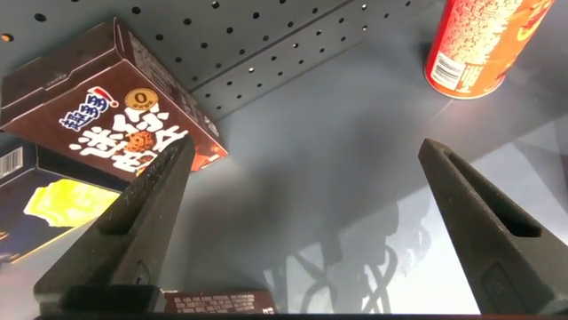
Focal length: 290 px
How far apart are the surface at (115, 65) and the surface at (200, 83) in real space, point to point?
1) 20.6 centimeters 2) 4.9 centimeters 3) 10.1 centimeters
3
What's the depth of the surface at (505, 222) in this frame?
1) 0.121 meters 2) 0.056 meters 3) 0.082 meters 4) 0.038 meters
3
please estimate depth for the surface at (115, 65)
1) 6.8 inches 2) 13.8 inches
1
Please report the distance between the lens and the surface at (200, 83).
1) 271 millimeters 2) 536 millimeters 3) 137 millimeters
1
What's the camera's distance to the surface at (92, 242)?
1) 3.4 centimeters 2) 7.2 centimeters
2
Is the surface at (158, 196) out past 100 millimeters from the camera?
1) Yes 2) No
2
